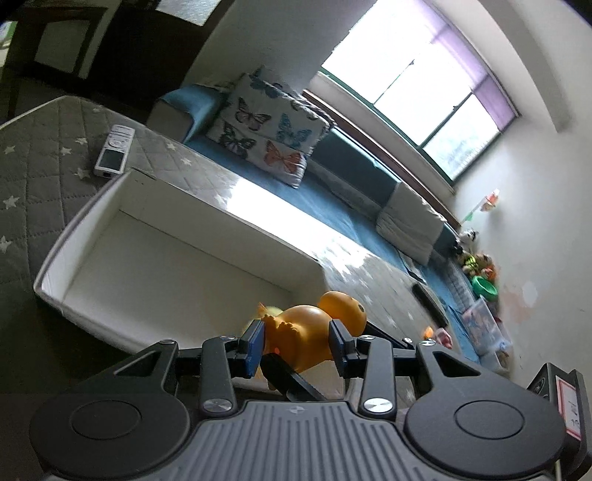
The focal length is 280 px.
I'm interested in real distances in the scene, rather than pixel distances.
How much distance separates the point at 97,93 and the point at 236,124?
1384 millimetres

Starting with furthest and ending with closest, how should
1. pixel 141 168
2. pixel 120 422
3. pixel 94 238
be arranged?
pixel 141 168 > pixel 94 238 > pixel 120 422

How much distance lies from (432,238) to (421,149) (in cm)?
110.0

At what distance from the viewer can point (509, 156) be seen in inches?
83.78

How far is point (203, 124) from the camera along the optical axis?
1213 millimetres

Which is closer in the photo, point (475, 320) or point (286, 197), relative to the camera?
point (286, 197)

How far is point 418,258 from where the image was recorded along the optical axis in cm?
206.1

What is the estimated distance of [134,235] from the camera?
11.09 inches

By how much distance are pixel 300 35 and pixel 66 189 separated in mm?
1800

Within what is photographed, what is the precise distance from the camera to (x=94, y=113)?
37.6cm

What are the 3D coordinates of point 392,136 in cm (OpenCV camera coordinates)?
(89.9, -117.9, 232.9)

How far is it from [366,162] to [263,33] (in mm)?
1171

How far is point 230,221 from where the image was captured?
316 millimetres

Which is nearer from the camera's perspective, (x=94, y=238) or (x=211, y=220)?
(x=94, y=238)

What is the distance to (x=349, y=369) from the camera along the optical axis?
10.4 cm

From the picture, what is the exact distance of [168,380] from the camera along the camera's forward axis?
2.75 inches

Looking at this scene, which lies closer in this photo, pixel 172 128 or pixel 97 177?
pixel 97 177

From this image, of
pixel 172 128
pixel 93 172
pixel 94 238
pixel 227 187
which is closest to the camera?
pixel 94 238

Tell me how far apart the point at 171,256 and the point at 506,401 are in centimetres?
32.8

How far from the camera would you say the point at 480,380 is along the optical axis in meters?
0.061

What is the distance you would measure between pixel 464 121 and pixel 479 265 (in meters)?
1.564

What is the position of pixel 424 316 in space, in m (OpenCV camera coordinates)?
(0.331, 0.146, 0.660)

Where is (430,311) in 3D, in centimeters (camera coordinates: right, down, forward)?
(37.1, 14.3, 70.4)
